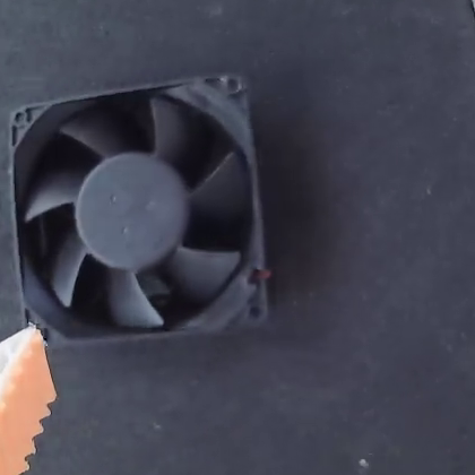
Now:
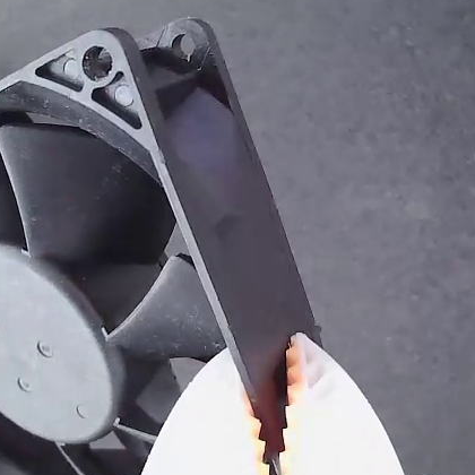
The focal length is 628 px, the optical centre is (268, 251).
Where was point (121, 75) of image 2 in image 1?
moved
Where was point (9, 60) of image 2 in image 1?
out of view
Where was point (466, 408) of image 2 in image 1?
out of view
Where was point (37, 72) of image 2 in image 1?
moved
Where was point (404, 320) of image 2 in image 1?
[183, 407]
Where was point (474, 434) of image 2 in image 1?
out of view
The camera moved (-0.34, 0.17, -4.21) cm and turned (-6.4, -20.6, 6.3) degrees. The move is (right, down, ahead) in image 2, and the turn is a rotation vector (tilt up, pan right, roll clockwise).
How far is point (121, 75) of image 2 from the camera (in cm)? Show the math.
Same point in image 1: it moved, so can't triangulate
Estimated depth ≈ 11.8 cm
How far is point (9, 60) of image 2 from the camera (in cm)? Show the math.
Same point in image 1: out of view, so can't triangulate
Estimated depth ≈ 33.6 cm
